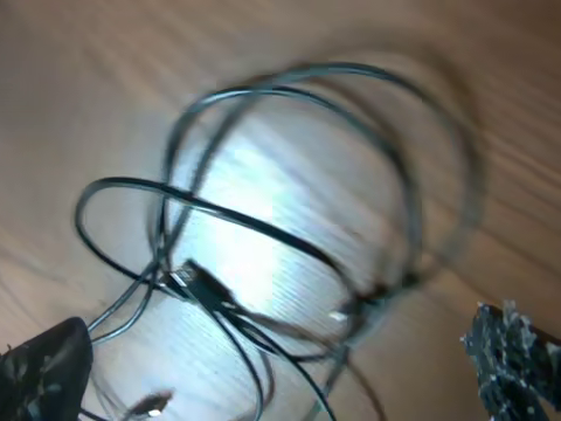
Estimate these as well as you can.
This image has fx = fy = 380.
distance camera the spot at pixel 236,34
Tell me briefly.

Approximately 19.8 centimetres.

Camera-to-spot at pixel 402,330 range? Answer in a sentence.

The camera is 23.4 centimetres from the spot at pixel 402,330.

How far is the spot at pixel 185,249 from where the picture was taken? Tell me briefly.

About 26.2 centimetres.

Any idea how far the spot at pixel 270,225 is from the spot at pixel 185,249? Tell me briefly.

Somewhere around 6.9 centimetres.

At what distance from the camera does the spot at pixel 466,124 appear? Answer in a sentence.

Its depth is about 18.3 centimetres.

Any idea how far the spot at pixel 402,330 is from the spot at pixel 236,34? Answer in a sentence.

It's about 19.6 centimetres.

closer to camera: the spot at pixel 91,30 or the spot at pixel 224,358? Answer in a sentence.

It's the spot at pixel 91,30.

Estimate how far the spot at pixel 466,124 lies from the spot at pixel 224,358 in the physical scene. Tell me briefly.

Around 22.9 centimetres, point to point.

